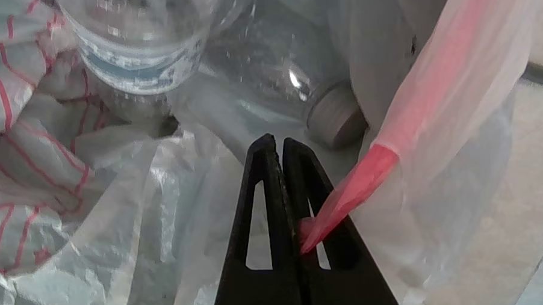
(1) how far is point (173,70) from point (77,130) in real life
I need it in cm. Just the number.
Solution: 9.4
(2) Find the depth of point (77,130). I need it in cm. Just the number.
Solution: 22.1
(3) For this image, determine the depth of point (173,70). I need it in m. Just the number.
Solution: 0.165
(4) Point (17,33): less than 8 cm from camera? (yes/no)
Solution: no
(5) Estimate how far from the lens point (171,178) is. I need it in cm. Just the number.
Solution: 19.8
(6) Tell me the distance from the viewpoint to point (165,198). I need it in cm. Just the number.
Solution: 19.6
